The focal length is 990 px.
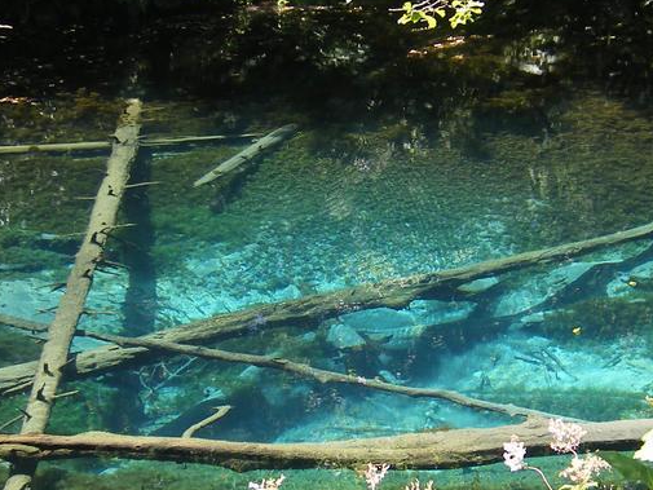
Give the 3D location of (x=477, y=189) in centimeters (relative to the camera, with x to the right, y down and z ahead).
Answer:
(108, -39, 697)

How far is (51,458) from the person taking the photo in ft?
14.0

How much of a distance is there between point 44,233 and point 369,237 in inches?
83.4

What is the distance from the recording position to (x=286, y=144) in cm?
819

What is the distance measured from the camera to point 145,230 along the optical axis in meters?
6.56

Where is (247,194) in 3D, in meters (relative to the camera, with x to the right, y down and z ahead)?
(-0.56, -0.36, 7.17)

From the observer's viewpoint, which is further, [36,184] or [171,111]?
[171,111]

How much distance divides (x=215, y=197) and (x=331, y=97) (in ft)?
8.94

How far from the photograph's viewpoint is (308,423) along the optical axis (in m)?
4.52

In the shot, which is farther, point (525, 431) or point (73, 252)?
point (73, 252)

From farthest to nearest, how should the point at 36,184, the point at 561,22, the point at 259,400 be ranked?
the point at 561,22
the point at 36,184
the point at 259,400

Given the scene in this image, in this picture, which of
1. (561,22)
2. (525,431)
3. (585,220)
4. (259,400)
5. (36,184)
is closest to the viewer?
(525,431)

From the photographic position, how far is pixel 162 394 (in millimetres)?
4894

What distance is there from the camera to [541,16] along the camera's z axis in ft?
40.3

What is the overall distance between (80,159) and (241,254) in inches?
91.6

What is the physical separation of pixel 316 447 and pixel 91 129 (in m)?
5.28

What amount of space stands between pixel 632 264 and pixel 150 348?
2.77 m

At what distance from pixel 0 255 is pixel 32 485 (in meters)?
2.51

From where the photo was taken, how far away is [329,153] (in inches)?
313

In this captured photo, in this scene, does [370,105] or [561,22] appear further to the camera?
[561,22]

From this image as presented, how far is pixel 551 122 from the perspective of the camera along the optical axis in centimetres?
829

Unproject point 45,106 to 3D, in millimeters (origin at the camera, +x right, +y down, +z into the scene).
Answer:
(-2624, -1296, 9476)

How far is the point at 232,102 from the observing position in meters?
9.38
